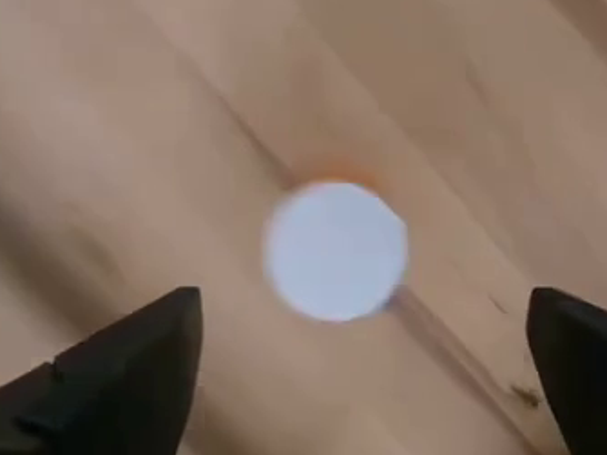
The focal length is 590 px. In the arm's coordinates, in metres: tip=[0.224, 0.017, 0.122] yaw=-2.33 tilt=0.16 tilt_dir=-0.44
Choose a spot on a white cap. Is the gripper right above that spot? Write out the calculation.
White cap: at (334, 232)
Going straight down, the gripper lands at: (362, 219)
Error right in the image ≈ -0.009 m
Error up in the image ≈ -0.005 m
Image right, in the arm's axes = (cos(yaw), sin(yaw)) = (cos(-2.33), sin(-2.33)) = (-0.688, -0.725)
Image up, in the arm's axes = (-sin(yaw), cos(yaw)) = (0.725, -0.688)
Move = error right × image right + error up × image up = -0.009 × (-0.688, -0.725) + (-0.005) × (0.725, -0.688) = (0.003, 0.010) m
Goal = tip + move = (0.224, 0.017) + (0.003, 0.010) = (0.227, 0.027) m
Length of the move = √(0.003² + 0.010²) = 0.010 m
Lined up (within 0.02 m)? 0.010 < 0.02, so yes
